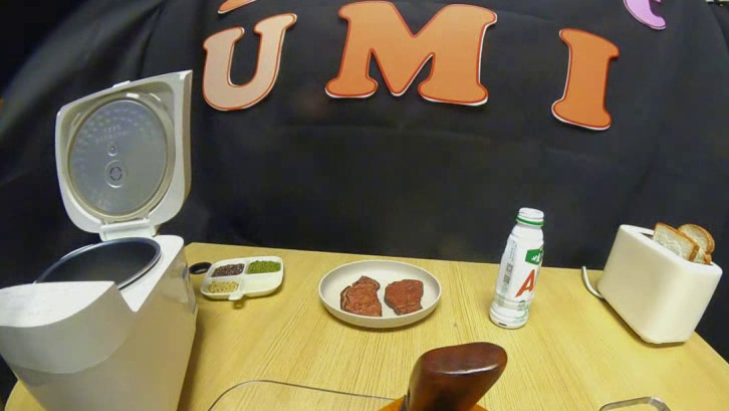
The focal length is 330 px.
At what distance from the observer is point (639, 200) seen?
1.976 ft

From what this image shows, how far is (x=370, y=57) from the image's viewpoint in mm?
663

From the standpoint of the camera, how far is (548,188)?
2.166 feet

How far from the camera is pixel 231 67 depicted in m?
0.692

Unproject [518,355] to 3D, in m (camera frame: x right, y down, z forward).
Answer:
(0.199, 0.220, 0.343)

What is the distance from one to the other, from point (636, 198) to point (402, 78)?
664 mm

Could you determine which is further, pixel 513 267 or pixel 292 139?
pixel 292 139

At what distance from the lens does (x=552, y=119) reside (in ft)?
2.033

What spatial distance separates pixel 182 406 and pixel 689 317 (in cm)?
71.4

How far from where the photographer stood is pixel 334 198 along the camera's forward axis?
2.522 ft

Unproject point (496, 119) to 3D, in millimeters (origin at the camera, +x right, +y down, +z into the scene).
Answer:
(278, -228, 649)

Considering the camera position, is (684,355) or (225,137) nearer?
(684,355)

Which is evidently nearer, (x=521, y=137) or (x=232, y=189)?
(x=521, y=137)

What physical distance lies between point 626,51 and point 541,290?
0.730 metres

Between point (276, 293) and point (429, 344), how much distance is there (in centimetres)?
30.0

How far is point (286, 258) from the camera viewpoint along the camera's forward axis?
721 mm

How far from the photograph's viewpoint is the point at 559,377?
0.934 feet
